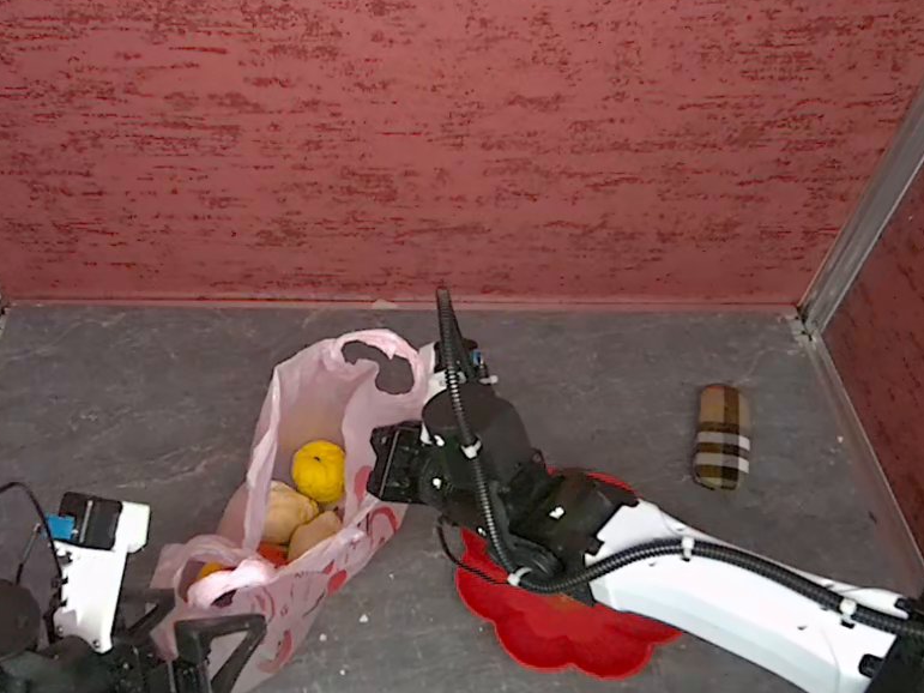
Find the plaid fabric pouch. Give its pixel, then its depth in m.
(724, 441), 1.056 m
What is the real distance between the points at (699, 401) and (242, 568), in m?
0.750
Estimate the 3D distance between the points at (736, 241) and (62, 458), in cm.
93.3
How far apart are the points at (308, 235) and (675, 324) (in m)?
0.533
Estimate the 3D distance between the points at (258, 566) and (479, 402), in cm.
19.5
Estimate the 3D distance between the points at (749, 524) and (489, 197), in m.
0.512
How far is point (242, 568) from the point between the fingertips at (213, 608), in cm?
5.9
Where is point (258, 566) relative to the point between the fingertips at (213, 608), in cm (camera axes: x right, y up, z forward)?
3.6, 3.7, -3.5
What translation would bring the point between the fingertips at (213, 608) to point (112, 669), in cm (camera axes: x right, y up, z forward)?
-4.5, -1.3, -9.5
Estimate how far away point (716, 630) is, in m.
0.537
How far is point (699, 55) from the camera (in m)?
0.973
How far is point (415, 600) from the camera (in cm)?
95.4
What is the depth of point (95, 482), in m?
1.054
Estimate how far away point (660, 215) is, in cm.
115.1
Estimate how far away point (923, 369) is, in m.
1.055
